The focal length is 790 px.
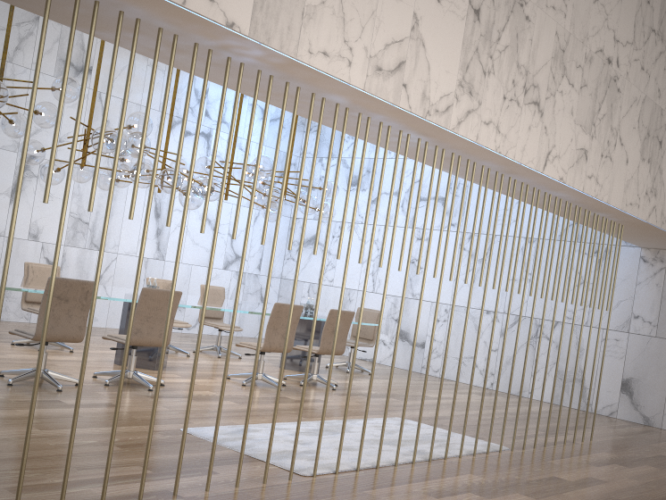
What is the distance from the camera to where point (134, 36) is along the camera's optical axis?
3902 millimetres

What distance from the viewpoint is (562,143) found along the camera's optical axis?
705 cm

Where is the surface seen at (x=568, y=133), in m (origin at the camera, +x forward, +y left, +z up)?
(7.12, -2.08, 1.03)

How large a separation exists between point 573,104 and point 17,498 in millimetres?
5601

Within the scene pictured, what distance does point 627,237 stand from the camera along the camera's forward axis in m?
10.6

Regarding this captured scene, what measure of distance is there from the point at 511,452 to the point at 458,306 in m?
6.08

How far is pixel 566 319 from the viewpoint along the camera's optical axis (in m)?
12.2

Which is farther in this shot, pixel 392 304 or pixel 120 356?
pixel 392 304

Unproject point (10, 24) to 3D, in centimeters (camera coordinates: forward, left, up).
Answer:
(770, 317, 221)

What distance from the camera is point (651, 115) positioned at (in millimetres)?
8621

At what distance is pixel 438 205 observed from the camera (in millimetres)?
13927

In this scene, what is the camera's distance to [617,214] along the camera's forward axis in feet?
28.4

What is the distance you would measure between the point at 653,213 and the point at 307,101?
5.22 m

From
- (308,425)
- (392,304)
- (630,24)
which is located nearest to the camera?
(308,425)

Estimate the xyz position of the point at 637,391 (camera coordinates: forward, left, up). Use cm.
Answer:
(1140, -434, -202)

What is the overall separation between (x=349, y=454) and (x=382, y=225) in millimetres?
8867

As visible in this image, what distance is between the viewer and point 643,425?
442 inches

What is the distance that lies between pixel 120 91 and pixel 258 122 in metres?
3.16

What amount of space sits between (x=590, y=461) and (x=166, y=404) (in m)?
4.05

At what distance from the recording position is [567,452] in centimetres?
792

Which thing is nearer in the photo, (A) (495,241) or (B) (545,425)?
(B) (545,425)

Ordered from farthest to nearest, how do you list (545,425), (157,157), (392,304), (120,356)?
(392,304) > (545,425) > (120,356) > (157,157)

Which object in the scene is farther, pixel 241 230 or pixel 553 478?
pixel 241 230
